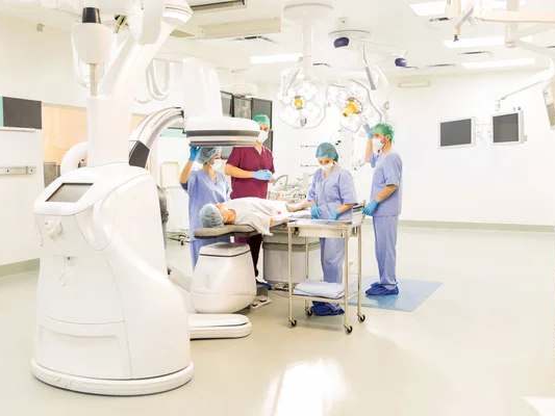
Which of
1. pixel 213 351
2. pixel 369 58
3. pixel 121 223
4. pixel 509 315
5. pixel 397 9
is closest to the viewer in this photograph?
pixel 121 223

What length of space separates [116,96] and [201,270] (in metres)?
1.66

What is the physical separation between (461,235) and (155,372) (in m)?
7.54

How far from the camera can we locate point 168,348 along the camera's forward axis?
305 cm

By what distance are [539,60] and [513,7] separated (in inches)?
248

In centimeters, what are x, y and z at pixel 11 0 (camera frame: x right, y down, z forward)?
(-116, -91, 245)

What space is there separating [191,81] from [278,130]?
7984 mm

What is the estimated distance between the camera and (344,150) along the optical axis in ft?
26.4

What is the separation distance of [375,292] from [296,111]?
2.14 m

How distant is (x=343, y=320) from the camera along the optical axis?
14.6ft

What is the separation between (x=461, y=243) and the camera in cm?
858

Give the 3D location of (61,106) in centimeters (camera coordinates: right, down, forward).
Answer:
(-264, -124, 687)

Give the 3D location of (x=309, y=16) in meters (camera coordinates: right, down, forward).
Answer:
(0.31, -1.82, 5.33)

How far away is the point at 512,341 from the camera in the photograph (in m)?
3.93

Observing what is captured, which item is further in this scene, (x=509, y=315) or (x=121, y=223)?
(x=509, y=315)

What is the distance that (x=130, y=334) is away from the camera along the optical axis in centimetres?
295

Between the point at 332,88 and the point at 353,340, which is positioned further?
the point at 332,88

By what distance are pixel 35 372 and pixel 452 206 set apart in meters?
8.62

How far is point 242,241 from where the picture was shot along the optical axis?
5.21 metres

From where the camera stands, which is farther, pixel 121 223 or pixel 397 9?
pixel 397 9

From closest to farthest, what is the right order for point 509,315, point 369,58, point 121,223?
1. point 121,223
2. point 509,315
3. point 369,58

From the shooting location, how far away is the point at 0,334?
4085mm

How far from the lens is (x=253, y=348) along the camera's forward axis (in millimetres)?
3745
